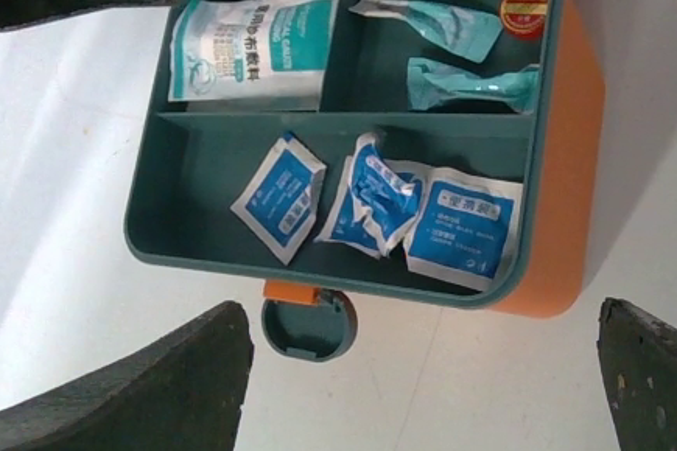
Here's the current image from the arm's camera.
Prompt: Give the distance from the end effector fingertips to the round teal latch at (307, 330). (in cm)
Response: Approximately 17.6 cm.

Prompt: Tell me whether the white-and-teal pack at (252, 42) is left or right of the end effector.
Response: Left.

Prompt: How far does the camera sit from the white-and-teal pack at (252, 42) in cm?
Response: Approximately 34.0 cm.

